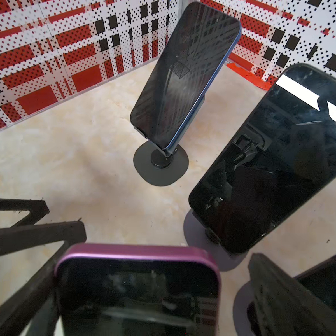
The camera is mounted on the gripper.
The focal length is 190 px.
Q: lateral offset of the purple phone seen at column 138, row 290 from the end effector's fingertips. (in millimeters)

8 millimeters left

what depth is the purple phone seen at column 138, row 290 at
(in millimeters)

78 millimeters

